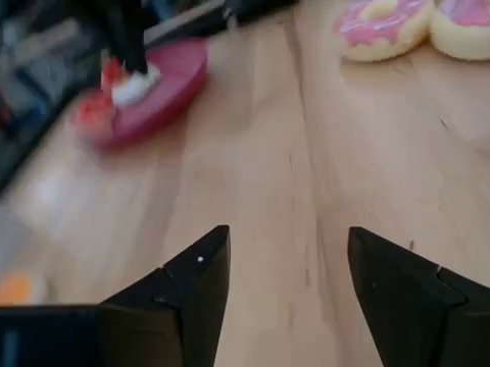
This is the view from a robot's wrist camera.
Pointing the fingers straight at the carried donut at pixel x=382, y=27 calls for a shift of 85 mm right and 86 mm up.
